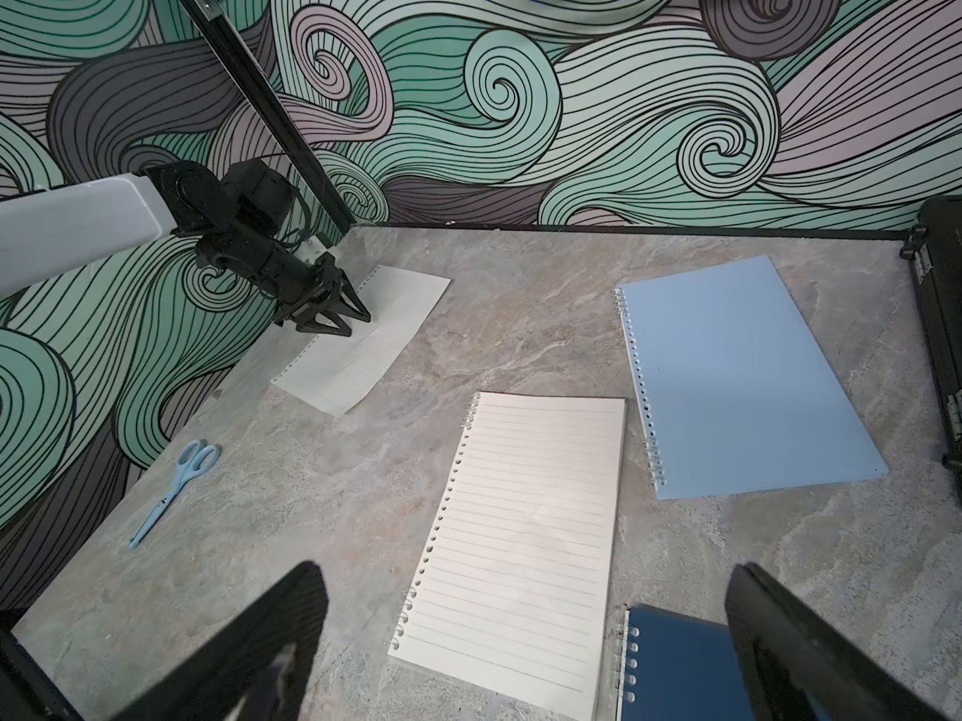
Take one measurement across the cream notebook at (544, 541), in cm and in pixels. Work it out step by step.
True span: about 17.8 cm
Endpoints: (438, 505), (611, 564)
Apparent span = sqrt((611 - 438)^2 + (564 - 505)^2) = 183 px
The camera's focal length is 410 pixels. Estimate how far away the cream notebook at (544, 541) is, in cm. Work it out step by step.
Depth = focal length * true span / apparent span = 410 * 17.8 / 183 = 39.9 cm
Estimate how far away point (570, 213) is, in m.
0.671
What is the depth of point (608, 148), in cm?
57.5
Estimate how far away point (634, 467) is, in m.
0.394
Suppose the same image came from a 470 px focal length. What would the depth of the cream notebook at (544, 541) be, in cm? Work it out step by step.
Depth = focal length * true span / apparent span = 470 * 17.8 / 183 = 45.7 cm
